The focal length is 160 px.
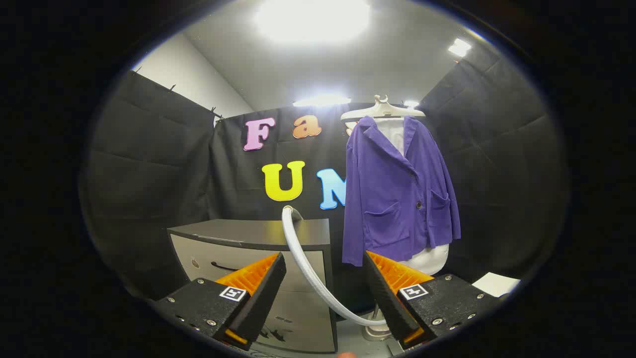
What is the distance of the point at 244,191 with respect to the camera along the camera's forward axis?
1050 mm

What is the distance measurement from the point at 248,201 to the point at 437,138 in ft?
4.777

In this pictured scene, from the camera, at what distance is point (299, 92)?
101.48 inches

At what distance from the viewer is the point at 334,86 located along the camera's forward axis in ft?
8.014

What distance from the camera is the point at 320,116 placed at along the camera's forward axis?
1.194 m

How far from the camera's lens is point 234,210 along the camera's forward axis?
3.305 ft

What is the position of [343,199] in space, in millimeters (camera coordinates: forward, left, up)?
(1017, -129, -97)

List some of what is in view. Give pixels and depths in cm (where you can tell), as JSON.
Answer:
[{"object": "white sheet", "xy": [496, 284]}, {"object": "dark drawer handle", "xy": [216, 265], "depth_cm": 28.4}, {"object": "pale grey ceiling", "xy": [397, 59]}, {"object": "plain white wall", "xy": [191, 82]}]

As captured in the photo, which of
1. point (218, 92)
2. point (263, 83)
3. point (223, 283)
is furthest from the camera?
point (263, 83)

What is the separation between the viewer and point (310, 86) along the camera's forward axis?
240.9 centimetres

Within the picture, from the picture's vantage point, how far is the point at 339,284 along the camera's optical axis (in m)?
0.866

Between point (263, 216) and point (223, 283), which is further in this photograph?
point (263, 216)

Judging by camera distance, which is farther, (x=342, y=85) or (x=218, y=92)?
(x=342, y=85)

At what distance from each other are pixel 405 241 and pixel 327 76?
9.317ft

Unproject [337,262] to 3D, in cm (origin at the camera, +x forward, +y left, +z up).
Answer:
(90.7, -8.7, -54.5)

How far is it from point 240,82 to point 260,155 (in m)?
2.065

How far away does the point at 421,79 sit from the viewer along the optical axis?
1878mm

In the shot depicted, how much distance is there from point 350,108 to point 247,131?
0.871 metres
